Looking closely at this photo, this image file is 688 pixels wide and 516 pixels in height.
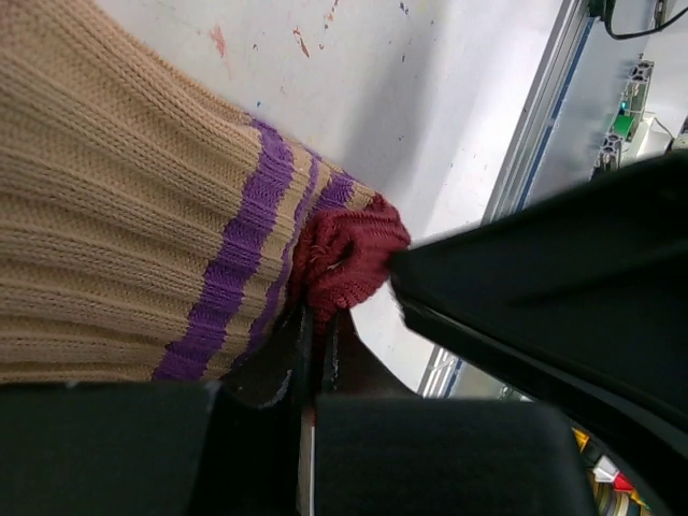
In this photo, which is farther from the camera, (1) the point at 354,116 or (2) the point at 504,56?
(2) the point at 504,56

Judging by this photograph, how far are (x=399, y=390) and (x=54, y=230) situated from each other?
6.7 centimetres

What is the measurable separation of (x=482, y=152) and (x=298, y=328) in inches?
7.56

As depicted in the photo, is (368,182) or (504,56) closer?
(368,182)

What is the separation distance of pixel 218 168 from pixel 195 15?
3.2cm

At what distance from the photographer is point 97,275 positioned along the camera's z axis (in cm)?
8.1

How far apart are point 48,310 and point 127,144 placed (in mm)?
34

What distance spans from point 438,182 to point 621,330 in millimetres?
133

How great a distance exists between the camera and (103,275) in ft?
0.269

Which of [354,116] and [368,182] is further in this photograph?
[368,182]

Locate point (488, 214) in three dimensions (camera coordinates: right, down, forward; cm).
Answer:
(10.8, -3.4, 31.0)

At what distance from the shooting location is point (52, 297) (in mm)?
77

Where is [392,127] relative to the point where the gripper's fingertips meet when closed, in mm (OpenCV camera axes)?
(26, -70, 15)

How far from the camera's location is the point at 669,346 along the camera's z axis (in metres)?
0.095

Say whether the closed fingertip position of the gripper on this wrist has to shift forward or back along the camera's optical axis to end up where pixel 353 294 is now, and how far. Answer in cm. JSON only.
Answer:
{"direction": "back", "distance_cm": 1.8}

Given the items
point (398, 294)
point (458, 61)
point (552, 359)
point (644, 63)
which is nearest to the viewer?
point (552, 359)

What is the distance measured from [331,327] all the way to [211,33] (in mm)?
76

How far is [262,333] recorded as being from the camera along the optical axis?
12.1cm

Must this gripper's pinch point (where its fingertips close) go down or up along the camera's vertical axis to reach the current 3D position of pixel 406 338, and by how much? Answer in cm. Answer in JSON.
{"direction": "down", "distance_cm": 3.1}

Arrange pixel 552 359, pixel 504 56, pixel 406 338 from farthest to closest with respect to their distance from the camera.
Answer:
pixel 406 338 > pixel 504 56 > pixel 552 359

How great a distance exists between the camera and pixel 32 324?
77mm

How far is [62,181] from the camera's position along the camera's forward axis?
0.070 metres

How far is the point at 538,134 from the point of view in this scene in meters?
0.338

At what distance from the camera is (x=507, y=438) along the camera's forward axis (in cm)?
3.2

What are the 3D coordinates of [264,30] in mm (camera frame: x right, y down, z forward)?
(-19, -56, 102)

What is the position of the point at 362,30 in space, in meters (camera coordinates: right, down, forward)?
(0.006, -0.072, 0.131)

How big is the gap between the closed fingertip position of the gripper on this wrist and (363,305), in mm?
55
